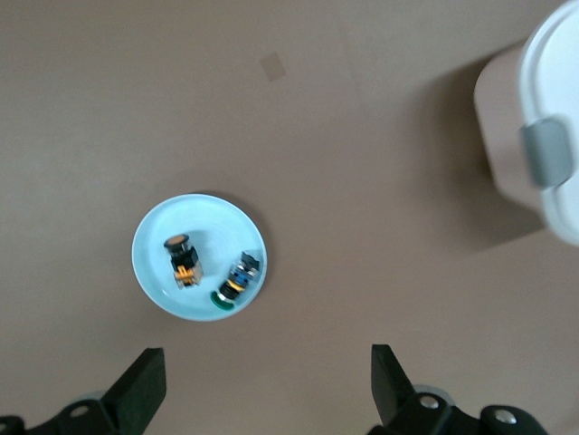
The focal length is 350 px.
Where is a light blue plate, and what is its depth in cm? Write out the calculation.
Pixel: (222, 231)
Edge pixels: (132, 257), (266, 257)
Apparent size = 266 − 132 = 134 px
Actual size ≈ 18.7 cm
Distance = focal length × actual size / apparent size = 350 × 18.7 / 134 = 48.8 cm
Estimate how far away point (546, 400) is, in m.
0.582
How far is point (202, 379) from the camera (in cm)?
55.5
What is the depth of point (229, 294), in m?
0.483
